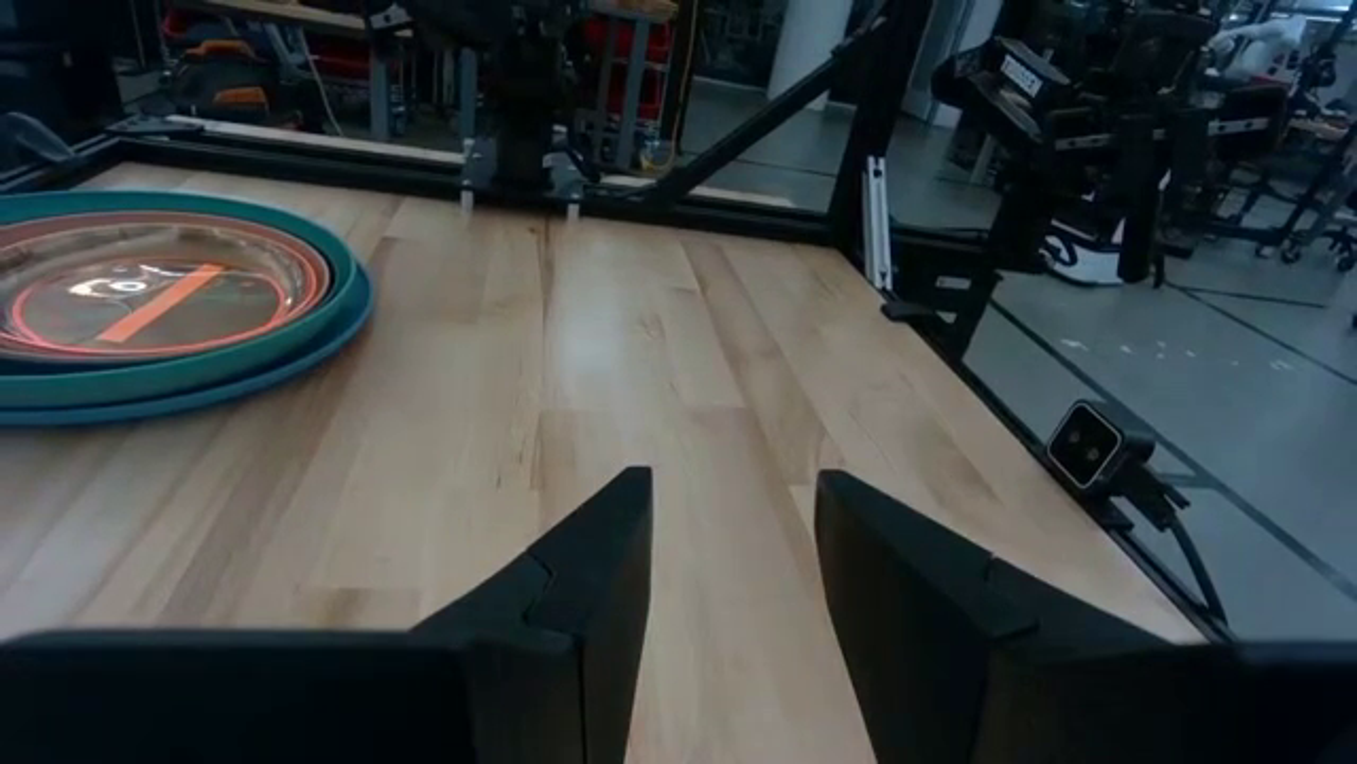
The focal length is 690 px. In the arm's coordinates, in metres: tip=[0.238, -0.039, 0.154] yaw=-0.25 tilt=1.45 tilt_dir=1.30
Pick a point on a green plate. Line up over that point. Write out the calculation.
Green plate: pixel (39, 385)
Going straight down, the gripper lands: below the image
Error right in the image ≈ -0.278 m
Error up in the image ≈ 0.176 m
Image right, in the arm's axes = (cos(yaw), sin(yaw)) = (cos(-0.25), sin(-0.25)) = (0.969, -0.247)
Image up, in the arm's axes = (-sin(yaw), cos(yaw)) = (0.247, 0.969)
Move = error right * image right + error up * image up = -0.278 * (0.969, -0.247) + 0.176 * (0.247, 0.969) = (-0.226, 0.239) m
Goal = tip + move = (0.238, -0.039) + (-0.226, 0.239) = (0.012, 0.200) m
Length of the move = sqrt((-0.226)^2 + 0.239^2) = 0.329 m
Lined up already (within 0.02 m)? 0.329 >= 0.02, so no
